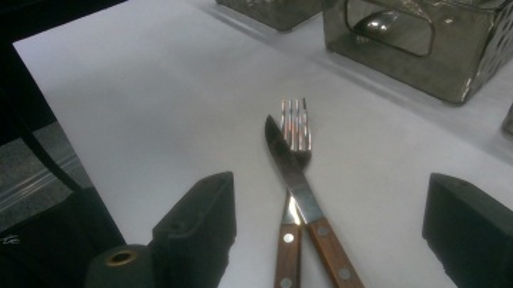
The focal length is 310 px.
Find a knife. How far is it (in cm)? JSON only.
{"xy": [299, 186], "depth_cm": 20.4}
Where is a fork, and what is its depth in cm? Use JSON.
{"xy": [297, 121], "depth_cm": 25.3}
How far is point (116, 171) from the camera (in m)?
0.242
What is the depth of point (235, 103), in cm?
27.9
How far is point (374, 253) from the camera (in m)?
0.179
